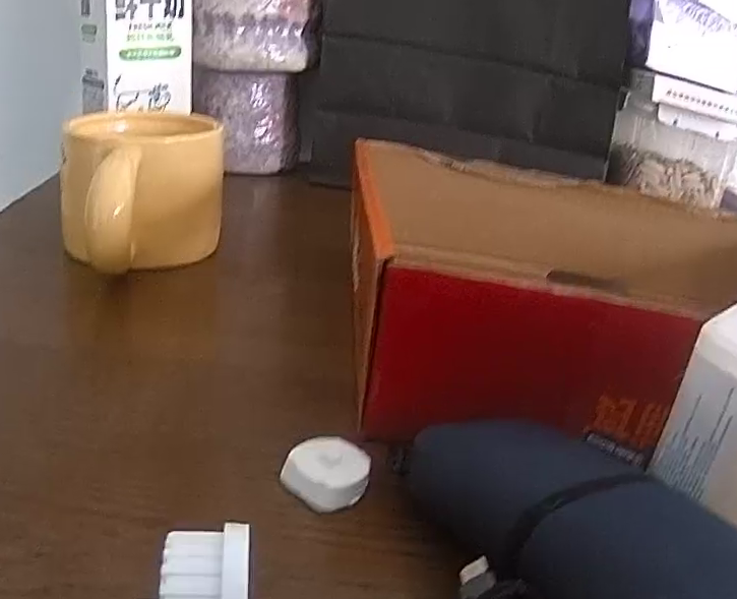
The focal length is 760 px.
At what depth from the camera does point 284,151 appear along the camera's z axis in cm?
65.5

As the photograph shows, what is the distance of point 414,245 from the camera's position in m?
0.483

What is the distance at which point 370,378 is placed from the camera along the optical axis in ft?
0.886

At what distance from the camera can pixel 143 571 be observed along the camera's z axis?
0.657 ft

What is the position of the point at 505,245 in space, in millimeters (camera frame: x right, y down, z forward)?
(89, -36, 484)

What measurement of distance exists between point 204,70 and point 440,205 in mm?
263

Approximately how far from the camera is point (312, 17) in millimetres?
611

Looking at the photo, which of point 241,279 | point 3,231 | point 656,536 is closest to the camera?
point 656,536

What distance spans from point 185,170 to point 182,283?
0.204 feet

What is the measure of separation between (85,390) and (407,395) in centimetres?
12.8

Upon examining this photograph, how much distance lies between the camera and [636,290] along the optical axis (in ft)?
1.631

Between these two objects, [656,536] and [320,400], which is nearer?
[656,536]

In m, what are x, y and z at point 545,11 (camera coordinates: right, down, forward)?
(0.154, -0.240, 0.591)

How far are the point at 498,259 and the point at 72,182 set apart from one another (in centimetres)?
26.4

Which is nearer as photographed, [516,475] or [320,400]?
[516,475]

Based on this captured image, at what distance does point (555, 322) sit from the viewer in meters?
0.258

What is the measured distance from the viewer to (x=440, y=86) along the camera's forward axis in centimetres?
61.8

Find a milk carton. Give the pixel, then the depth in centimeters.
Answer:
(136, 9), 53.1 centimeters
